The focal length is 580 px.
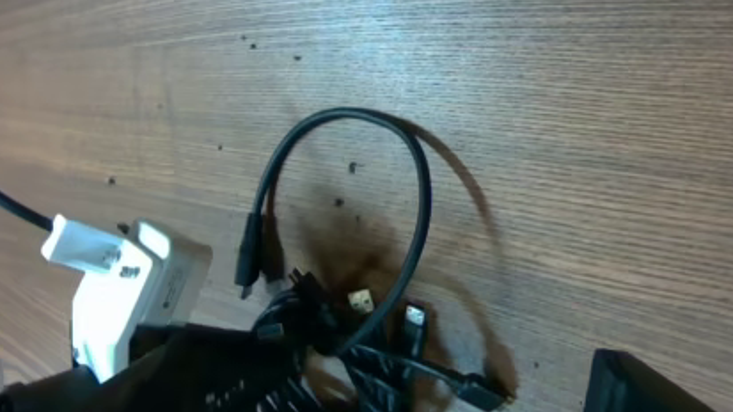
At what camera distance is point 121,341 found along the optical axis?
0.256 m

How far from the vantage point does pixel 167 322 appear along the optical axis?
0.901ft

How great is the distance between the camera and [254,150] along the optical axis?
34.7cm

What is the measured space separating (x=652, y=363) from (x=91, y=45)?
42.1 centimetres

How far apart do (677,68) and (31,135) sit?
1.687 feet

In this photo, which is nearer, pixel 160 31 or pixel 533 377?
pixel 533 377

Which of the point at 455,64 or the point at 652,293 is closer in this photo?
the point at 652,293

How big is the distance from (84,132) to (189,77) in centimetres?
14.1

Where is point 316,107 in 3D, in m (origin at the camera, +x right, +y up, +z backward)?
(-0.027, 0.054, -0.312)

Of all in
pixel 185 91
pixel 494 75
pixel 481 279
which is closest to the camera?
pixel 494 75

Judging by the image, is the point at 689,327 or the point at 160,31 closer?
the point at 689,327

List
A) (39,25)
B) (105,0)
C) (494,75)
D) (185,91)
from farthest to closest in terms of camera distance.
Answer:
(39,25) → (105,0) → (185,91) → (494,75)

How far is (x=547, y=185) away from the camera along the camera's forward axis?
9.56 inches

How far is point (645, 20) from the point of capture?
206mm

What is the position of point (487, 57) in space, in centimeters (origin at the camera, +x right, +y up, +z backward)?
(5.3, 6.5, -24.7)

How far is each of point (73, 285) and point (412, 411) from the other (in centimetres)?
34.9

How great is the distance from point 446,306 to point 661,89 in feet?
0.462

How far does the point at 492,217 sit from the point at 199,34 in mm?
219

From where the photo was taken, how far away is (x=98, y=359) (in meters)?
0.264

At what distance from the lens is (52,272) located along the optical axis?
1.761 feet

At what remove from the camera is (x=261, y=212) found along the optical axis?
0.353m

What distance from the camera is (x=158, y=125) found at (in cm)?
40.0

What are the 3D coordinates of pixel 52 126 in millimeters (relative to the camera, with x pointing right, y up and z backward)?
(-262, 67, -488)
